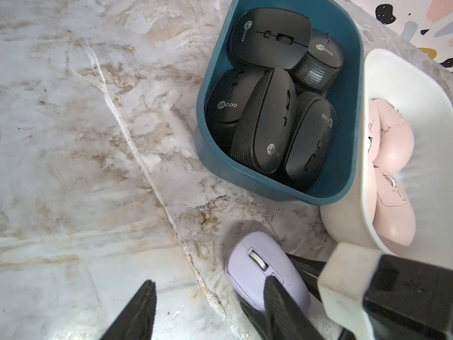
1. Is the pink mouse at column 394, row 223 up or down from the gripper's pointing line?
down
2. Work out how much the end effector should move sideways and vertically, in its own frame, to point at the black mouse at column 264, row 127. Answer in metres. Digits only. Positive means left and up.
(-0.048, 0.051)
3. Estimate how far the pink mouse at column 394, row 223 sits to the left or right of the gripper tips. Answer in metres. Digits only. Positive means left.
-0.227
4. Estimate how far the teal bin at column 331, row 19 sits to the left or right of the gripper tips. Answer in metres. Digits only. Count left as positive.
-0.157
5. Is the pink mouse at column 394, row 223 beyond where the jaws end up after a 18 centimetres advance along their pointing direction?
No
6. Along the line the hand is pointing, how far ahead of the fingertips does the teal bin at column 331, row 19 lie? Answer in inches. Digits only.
9.4
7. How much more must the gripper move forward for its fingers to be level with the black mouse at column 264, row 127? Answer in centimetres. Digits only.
10.0
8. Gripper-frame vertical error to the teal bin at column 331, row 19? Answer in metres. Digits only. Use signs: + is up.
0.146
